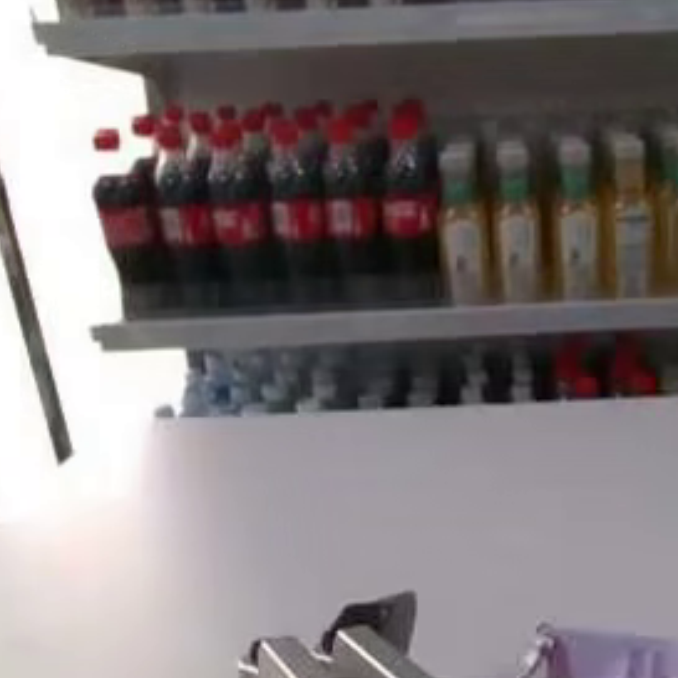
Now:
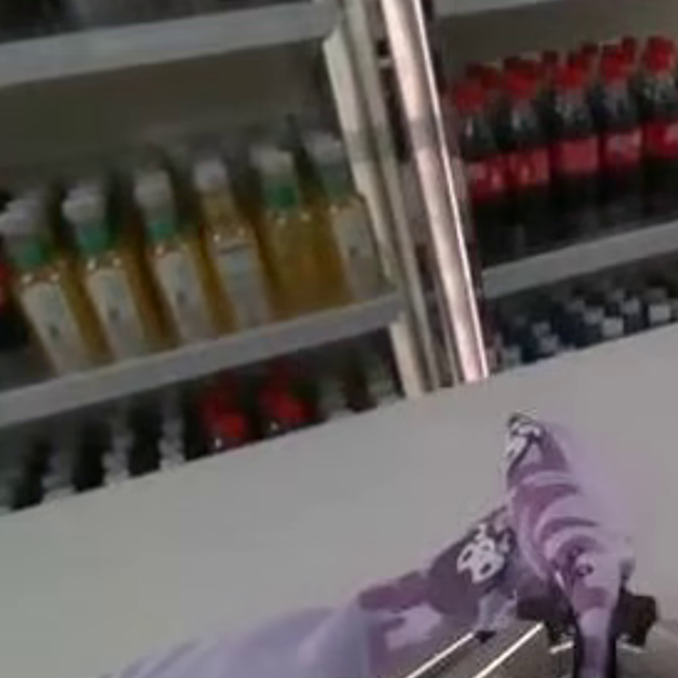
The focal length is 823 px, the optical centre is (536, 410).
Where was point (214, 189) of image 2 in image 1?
[629, 160]
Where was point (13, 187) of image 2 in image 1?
[443, 134]
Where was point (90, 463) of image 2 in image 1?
[450, 390]
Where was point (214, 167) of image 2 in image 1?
[631, 139]
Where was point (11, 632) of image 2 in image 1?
[523, 500]
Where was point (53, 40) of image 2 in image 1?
[533, 4]
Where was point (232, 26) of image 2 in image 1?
out of view
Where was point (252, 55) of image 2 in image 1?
[667, 44]
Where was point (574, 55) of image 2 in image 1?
out of view
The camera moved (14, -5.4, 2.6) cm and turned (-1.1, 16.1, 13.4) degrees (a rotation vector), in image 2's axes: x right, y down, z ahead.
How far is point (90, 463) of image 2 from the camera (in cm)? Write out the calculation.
Match in image 1: (450, 390)
Lens distortion: small
With the camera's turn undone = (450, 390) rotated by (1.1, -16.1, -13.4) degrees = (200, 423)
Disparity in x = 200 - 90 = 110 px
Pixels from centre = 200 - 536 = -336 px
Depth = (focal length × move right - pixels from centre × move ahead) / disparity = (823 × 14 - (-336) × 2.6) / 110 = (11522 - (-873.6)) / 110 = 12395.6 / 110 = 112.7 cm
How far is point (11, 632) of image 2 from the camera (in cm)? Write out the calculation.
Match in image 1: (523, 500)
Lens distortion: too large to triangulate
Estimated depth ≈ 39.8 cm
